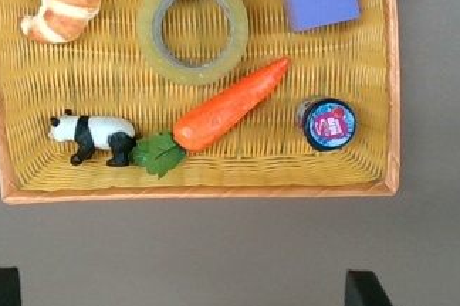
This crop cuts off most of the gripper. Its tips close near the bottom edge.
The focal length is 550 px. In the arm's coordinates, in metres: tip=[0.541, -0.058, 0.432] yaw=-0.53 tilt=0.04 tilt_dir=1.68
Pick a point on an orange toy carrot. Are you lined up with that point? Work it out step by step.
Orange toy carrot: pixel (202, 125)
Where the gripper would land: (217, 133)
Gap right in the picture: about -0.016 m
Gap up in the picture: about 0.009 m
Picture right, in the arm's axes = (cos(yaw), sin(yaw)) = (cos(-0.53), sin(-0.53)) = (0.863, -0.506)
Picture up, in the arm's axes = (-sin(yaw), cos(yaw)) = (0.506, 0.863)
Move = gap right * picture right + gap up * picture up = -0.016 * (0.863, -0.506) + 0.009 * (0.506, 0.863) = (-0.009, 0.016) m
New position = tip + move = (0.541, -0.058) + (-0.009, 0.016) = (0.532, -0.042) m
Distance to move = sqrt((-0.009)^2 + 0.016^2) = 0.018 m
Lined up (within 0.02 m)? 0.018 < 0.02, so yes
